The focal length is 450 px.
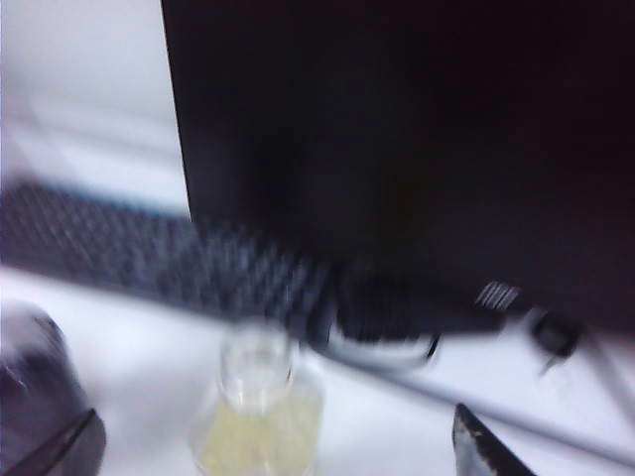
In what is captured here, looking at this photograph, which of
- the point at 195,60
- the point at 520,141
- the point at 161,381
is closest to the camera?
the point at 520,141

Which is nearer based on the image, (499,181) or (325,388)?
(499,181)

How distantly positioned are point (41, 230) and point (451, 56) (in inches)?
17.71

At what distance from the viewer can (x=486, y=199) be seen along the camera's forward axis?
302 millimetres

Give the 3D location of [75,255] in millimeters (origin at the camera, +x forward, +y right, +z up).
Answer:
(456, -249, -19)

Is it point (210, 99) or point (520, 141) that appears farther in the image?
point (210, 99)

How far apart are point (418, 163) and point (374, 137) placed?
0.112 ft

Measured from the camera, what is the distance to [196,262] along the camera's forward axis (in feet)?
1.485

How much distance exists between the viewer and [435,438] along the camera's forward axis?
1.132 feet

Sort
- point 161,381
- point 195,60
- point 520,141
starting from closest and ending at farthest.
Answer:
1. point 520,141
2. point 195,60
3. point 161,381

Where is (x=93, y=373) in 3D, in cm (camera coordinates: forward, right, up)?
(37.6, -19.0, -11.3)

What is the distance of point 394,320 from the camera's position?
0.402 m

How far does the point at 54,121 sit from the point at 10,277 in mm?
193

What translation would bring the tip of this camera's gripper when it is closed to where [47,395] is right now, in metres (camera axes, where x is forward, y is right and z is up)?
(0.168, -0.152, -0.055)

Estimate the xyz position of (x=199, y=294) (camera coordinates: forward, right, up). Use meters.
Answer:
(0.416, -0.114, -0.053)

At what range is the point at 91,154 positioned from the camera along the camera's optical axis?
1.785ft

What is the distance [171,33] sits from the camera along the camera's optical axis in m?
0.317

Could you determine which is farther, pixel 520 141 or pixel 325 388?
pixel 325 388

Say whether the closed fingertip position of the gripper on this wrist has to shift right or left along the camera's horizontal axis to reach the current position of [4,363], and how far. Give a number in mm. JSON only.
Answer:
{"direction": "left", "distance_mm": 186}

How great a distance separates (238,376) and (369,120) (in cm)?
18.5

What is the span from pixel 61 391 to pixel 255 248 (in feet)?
0.764

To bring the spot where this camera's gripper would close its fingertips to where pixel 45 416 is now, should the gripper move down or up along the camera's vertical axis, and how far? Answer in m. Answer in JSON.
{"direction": "down", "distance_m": 0.070}

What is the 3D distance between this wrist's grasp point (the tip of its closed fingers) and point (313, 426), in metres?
0.140

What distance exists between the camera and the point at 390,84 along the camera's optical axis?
0.281 metres

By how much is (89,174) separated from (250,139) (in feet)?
1.053

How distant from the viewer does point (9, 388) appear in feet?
0.837

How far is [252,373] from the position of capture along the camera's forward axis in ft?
0.629
